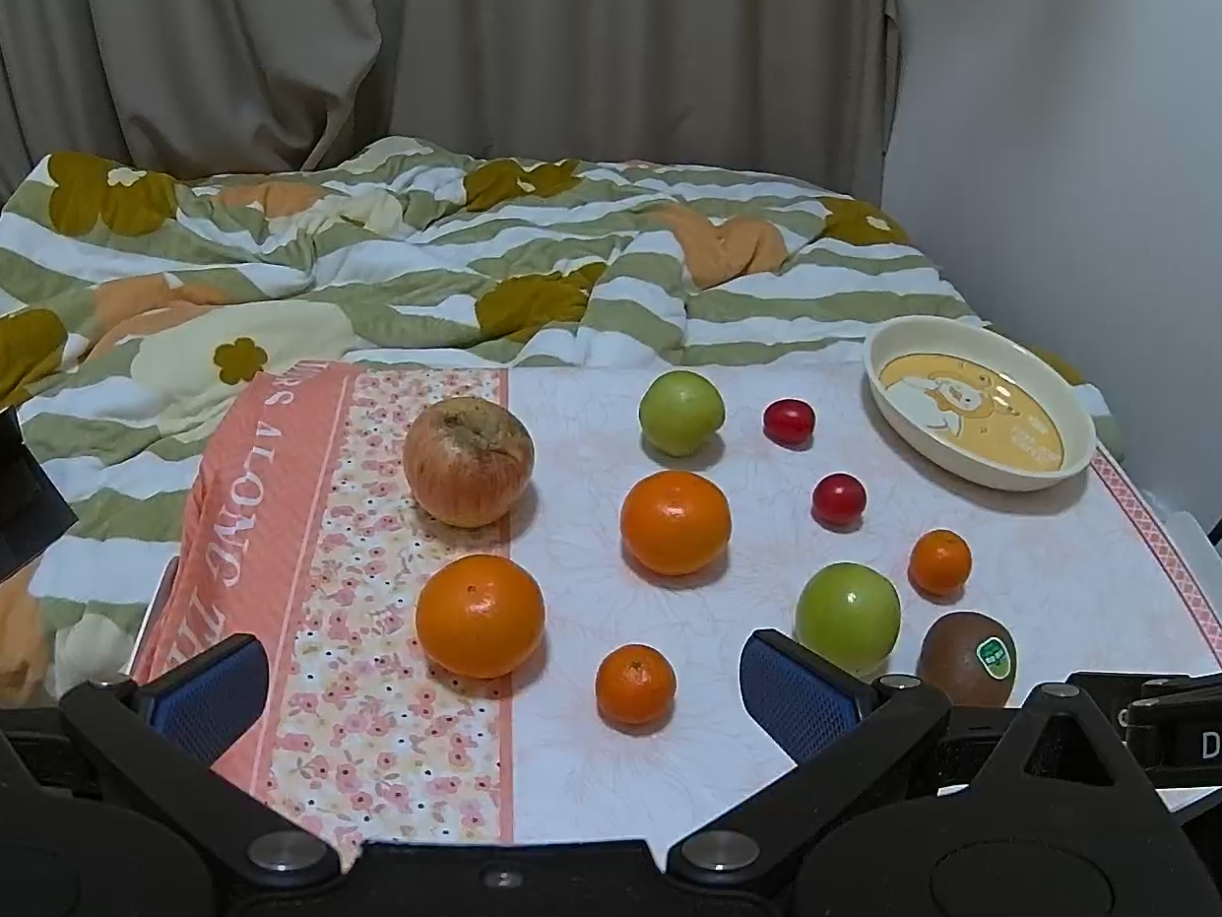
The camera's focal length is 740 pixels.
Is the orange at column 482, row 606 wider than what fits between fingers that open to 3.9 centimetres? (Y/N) Y
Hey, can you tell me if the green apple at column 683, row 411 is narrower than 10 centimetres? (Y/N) Y
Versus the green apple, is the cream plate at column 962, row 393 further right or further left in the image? right
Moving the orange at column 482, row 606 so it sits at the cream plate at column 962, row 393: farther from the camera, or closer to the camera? farther
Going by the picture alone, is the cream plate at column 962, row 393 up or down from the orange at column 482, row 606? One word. up
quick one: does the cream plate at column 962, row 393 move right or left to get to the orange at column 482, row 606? left
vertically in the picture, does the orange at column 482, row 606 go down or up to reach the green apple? up
